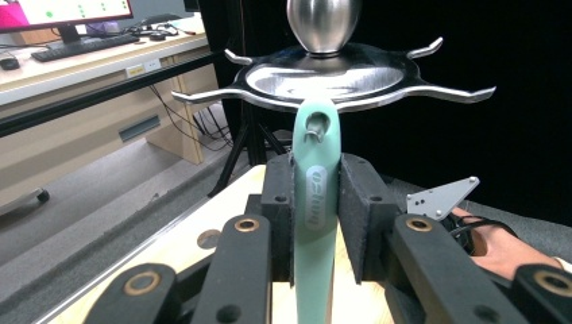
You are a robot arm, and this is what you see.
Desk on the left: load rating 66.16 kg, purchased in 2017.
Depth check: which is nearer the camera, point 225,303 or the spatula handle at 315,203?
Point 225,303.
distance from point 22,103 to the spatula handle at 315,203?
Roughly 136.3cm.
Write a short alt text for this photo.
Gripper holding a mint-green handle
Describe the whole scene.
Dark gripper jaws hold a flat mint-green handle upright over a pale wooden surface, with a shiny metal object with curved prongs behind it. On the left is a desk with a keyboard and a monitor, and on the right a hand is partly visible near a metal bracket. A black backdrop and grey carpet fill much of the background.
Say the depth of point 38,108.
Roughly 86.2cm.
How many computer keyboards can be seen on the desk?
One
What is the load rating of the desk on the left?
The desk's load rating is 66.16 kg.
